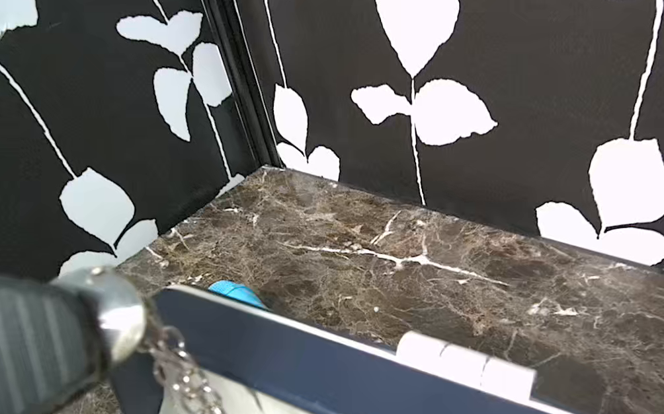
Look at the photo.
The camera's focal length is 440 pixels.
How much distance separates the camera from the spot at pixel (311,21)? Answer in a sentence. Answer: Looking through the camera, the spot at pixel (311,21) is about 599 millimetres away.
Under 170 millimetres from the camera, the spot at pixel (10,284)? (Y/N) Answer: Y.
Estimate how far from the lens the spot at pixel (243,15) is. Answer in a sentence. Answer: Judging by eye, the spot at pixel (243,15) is 680 millimetres from the camera.
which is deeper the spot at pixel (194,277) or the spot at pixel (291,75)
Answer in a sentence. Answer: Out of the spot at pixel (194,277) and the spot at pixel (291,75), the one further from the camera is the spot at pixel (291,75).
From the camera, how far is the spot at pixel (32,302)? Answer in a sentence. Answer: The picture puts the spot at pixel (32,302) at a depth of 73 millimetres.
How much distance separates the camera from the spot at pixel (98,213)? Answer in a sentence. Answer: The camera's distance to the spot at pixel (98,213) comes out to 617 millimetres.
